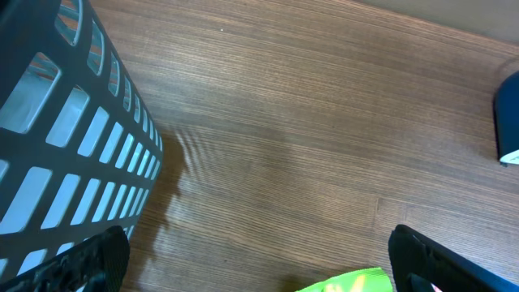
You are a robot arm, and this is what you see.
The alignment correction needed for the grey slotted basket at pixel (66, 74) in the gripper's own frame is 0.078 meters to the left and 0.052 meters up.
Ignoring sideways offset, the white barcode scanner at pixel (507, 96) is ahead of the fingertips along the tool axis by 0.264 meters.
The camera is separated from the grey slotted basket by 0.106 meters.
Relative to the gripper, the white barcode scanner is on the right.
